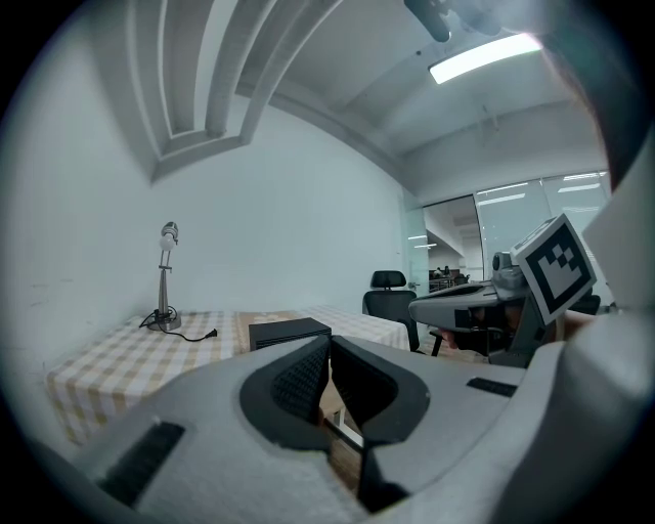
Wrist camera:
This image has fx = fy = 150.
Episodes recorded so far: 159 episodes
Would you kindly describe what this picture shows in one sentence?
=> A wide-angle view over a gripper shows a white-walled room with a lamp and a dark, flat box on a table with a checkered cloth, plus a black office chair and a glass partition further back.
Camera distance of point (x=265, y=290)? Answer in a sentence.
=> I'd say 90.4 centimeters.
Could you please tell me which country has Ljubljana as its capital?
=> Ljubljana is the capital of Slovenia.
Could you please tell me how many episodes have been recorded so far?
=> So far, 159 episodes have been recorded.
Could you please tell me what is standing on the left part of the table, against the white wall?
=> It is a metallic desk lamp with a cable.
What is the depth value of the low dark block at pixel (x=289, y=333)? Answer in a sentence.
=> I'd say 36.5 centimeters.
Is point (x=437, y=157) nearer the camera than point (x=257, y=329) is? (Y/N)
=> N
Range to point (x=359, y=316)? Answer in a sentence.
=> That's 85.2 centimeters.
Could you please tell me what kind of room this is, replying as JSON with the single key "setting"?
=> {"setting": "office-like room with white walls"}
